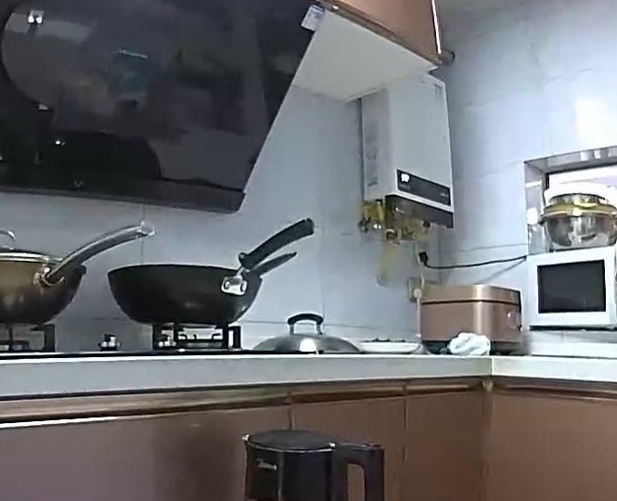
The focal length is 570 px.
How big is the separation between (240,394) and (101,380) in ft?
0.747

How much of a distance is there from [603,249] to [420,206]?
610 millimetres

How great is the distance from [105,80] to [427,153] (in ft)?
3.790

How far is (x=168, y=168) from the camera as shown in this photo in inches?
53.47

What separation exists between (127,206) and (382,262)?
898 mm

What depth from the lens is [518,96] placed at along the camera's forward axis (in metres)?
1.948

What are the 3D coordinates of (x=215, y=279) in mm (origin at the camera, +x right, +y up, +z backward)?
(-170, -52, -1048)

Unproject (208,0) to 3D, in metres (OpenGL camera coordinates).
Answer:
(-0.207, 0.560, -1.161)

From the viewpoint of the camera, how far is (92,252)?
813 millimetres

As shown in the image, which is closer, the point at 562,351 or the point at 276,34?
the point at 276,34

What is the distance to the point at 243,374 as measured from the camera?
847 millimetres

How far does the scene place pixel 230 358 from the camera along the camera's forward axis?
2.746 feet

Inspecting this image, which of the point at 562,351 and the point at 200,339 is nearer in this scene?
the point at 200,339

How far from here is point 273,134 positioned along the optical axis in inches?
67.44

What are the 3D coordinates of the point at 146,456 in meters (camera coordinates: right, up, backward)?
(-0.226, -0.278, -0.729)

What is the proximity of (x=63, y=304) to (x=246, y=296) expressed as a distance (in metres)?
0.354

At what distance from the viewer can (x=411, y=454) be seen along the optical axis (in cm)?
109.1

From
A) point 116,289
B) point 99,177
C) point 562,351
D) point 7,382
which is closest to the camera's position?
point 7,382

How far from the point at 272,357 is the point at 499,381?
0.652 metres

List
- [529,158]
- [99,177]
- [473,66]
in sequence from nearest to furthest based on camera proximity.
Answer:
[99,177] → [529,158] → [473,66]

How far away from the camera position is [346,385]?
99.3 cm

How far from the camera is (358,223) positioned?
1.884m

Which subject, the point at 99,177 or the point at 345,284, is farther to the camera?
the point at 345,284
